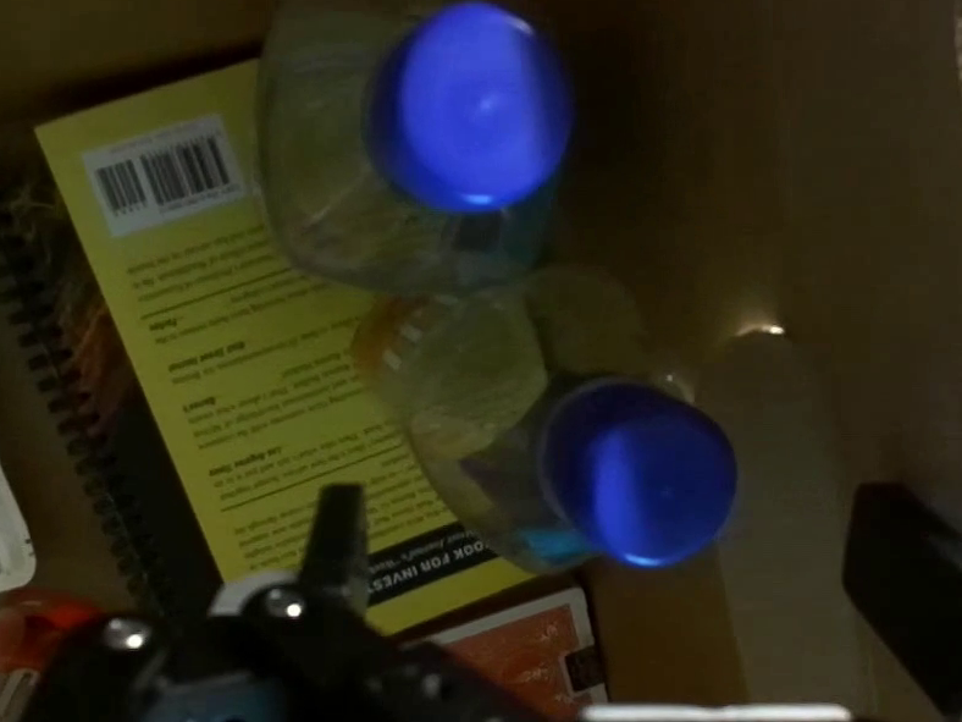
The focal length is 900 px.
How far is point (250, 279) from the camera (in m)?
0.310
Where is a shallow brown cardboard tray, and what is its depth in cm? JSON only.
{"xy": [790, 194], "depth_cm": 15.3}
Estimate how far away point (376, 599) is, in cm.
33.9
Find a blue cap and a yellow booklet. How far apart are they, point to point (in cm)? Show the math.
Blue cap: pixel (470, 97), depth ≈ 12.9 cm
Yellow booklet: pixel (237, 325), depth ≈ 31.3 cm
Offset in the image plane ≈ 7.7 cm
Depth offset = 31.3 - 12.9 = 18.4 cm
Total distance = √(offset in the image plane² + depth offset²) = √(7.7² + 18.4²) = 19.9 cm
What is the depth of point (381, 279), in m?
0.196
